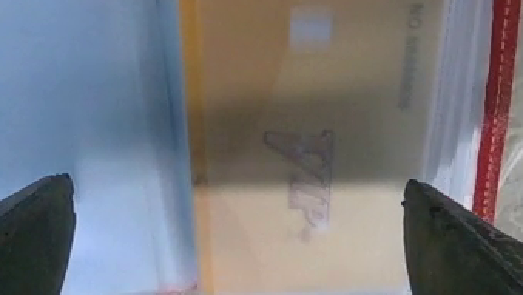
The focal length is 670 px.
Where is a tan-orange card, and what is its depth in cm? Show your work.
Position in the image: (307, 51)
Endpoints: (191, 141), (427, 138)
Span in pixels = √((427 − 191)² + (141 − 138)²) = 236 px
Real span ≈ 5.3 cm
Distance = focal length × real span / span in pixels = 670 × 5.3 / 236 = 15.0 cm
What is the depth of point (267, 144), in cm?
14.9
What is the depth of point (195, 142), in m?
0.148
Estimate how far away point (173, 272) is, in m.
0.172
